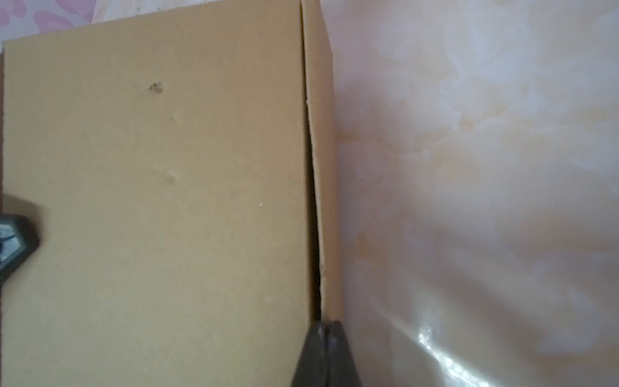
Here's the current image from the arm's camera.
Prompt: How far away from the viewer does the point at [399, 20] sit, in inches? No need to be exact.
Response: 6

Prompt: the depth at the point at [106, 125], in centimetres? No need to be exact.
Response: 12

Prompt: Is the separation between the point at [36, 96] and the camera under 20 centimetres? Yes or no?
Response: Yes

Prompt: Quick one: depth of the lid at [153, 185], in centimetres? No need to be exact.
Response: 12

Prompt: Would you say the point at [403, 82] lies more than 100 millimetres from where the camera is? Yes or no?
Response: Yes

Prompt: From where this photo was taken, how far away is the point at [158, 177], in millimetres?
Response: 115

